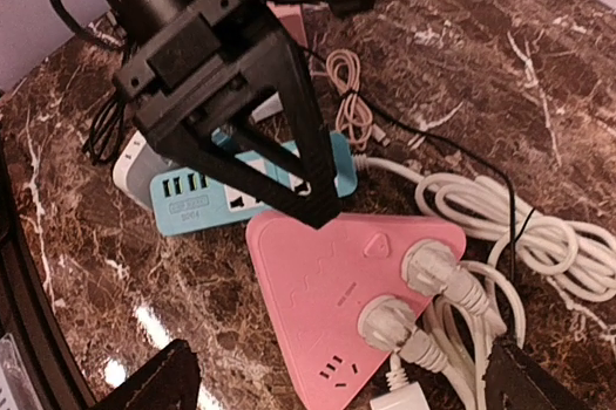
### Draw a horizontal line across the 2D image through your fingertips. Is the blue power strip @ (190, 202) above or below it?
above

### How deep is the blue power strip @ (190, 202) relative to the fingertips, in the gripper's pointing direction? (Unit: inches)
around 7.2 in

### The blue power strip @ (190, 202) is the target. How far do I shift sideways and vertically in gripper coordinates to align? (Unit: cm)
left 11.5 cm, down 6.3 cm

